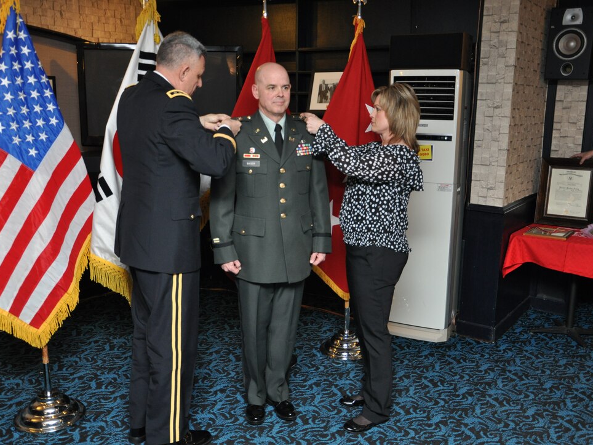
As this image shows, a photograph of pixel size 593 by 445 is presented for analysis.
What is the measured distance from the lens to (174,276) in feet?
7.68

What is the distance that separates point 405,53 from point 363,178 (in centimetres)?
132

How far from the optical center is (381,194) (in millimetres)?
2508

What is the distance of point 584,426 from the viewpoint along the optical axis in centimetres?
274

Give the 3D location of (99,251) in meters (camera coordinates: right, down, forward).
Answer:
(-0.92, 0.14, 2.80)

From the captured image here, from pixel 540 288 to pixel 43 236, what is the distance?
336cm

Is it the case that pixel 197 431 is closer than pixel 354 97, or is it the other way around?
pixel 197 431

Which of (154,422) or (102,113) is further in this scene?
(102,113)

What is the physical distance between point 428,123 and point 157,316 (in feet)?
6.40

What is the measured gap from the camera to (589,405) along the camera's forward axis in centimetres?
294

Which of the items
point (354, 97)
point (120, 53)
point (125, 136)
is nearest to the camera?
point (125, 136)

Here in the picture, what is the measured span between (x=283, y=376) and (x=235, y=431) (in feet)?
1.07

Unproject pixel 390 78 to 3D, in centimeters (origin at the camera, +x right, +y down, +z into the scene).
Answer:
(55, -85, 353)

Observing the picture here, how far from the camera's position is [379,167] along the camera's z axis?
2420 millimetres

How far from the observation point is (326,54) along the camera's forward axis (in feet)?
16.1

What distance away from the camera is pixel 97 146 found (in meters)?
4.28

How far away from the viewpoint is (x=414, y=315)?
372 centimetres

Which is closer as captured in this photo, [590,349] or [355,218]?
[355,218]

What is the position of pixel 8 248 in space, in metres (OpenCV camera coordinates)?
(-1.32, 0.12, 2.74)

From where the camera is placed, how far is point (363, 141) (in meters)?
3.26

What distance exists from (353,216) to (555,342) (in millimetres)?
1947

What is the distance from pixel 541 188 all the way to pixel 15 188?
3184mm

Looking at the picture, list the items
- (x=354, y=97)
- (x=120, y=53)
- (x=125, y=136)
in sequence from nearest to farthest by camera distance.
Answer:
(x=125, y=136) → (x=354, y=97) → (x=120, y=53)
